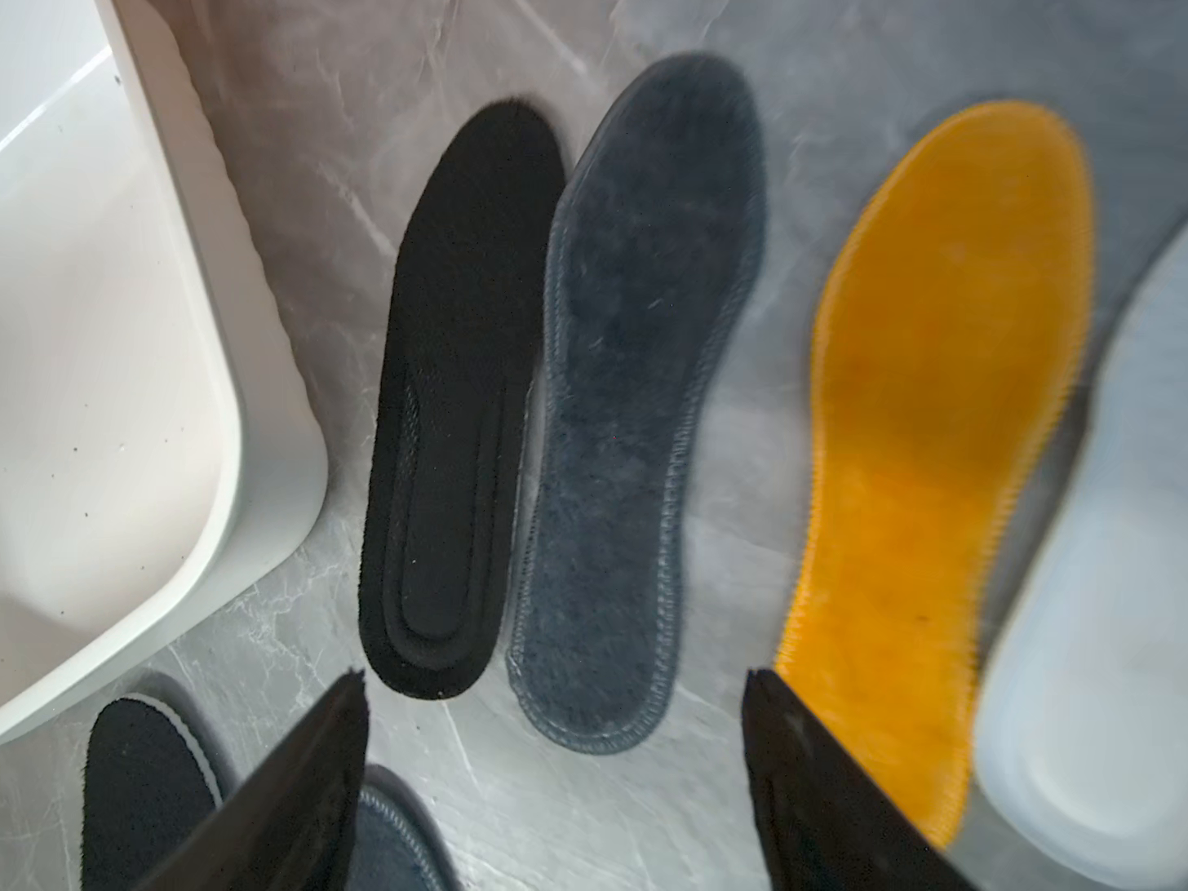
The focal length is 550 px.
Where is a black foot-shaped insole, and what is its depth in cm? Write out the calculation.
Position in the image: (462, 348)
Endpoints: (413, 696), (497, 103)
Size in pixels = √((497 - 413)² + (696 - 103)²) = 599 px
Actual size ≈ 24.7 cm
Distance from the camera = focal length · actual size / size in pixels = 550 · 24.7 / 599 = 22.7 cm
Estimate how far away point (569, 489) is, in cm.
22.1
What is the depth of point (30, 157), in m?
0.350
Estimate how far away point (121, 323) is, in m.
0.302
